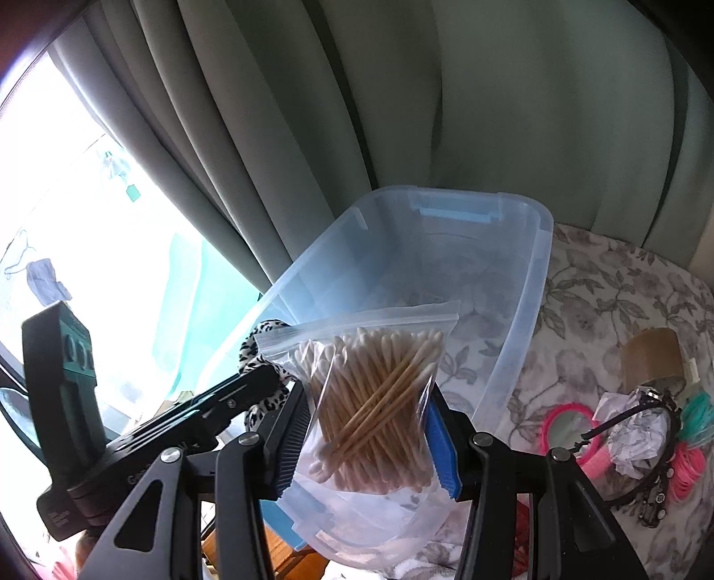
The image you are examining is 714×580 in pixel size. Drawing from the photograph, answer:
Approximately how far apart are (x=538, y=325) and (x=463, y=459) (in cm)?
29.9

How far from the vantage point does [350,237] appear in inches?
11.53

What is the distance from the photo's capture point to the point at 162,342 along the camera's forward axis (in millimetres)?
924

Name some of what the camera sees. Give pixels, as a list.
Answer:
- clear plastic storage bin (533, 286)
- black headband (647, 491)
- brown card (652, 357)
- scrunchie (250, 350)
- pink hand mirror (569, 424)
- floral tablecloth (625, 286)

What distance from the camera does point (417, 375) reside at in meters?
0.107

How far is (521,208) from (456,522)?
11.87 inches

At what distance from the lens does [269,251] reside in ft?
0.998

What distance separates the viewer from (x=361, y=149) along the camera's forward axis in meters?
0.399

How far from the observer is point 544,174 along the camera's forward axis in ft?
1.024

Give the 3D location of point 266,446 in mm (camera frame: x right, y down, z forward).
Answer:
(-30, 42, 76)

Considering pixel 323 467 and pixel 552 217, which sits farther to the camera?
pixel 552 217

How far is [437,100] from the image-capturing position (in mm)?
312

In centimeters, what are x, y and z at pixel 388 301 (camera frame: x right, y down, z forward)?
(4.0, -1.6, 40.5)

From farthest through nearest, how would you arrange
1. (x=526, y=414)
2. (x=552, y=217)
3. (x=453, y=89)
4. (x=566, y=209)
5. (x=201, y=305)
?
(x=201, y=305)
(x=566, y=209)
(x=453, y=89)
(x=526, y=414)
(x=552, y=217)

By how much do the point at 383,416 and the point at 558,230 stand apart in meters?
0.462

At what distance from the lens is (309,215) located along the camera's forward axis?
0.300m

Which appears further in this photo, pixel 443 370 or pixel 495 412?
pixel 443 370
